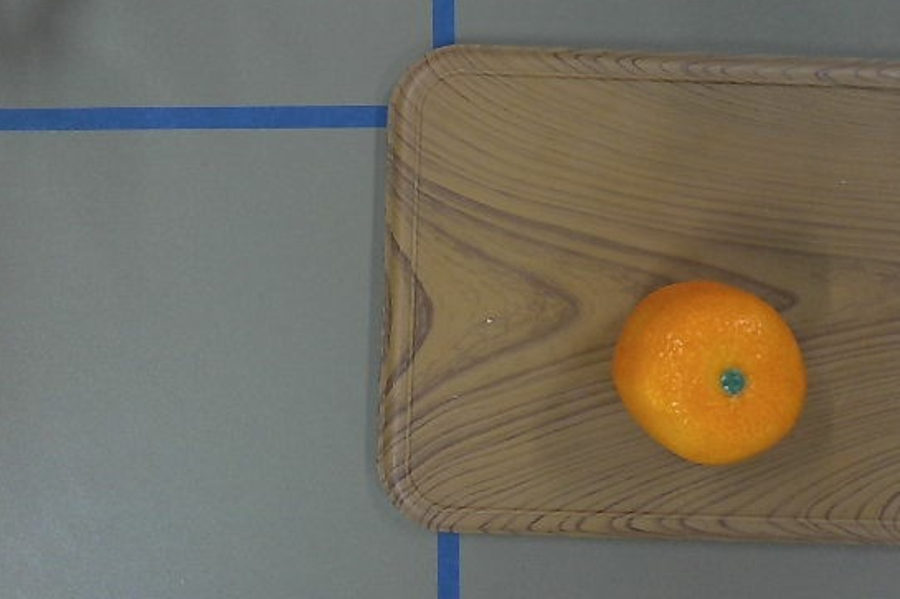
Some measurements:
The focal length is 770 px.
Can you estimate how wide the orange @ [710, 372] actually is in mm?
69
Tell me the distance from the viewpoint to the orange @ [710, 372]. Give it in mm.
289
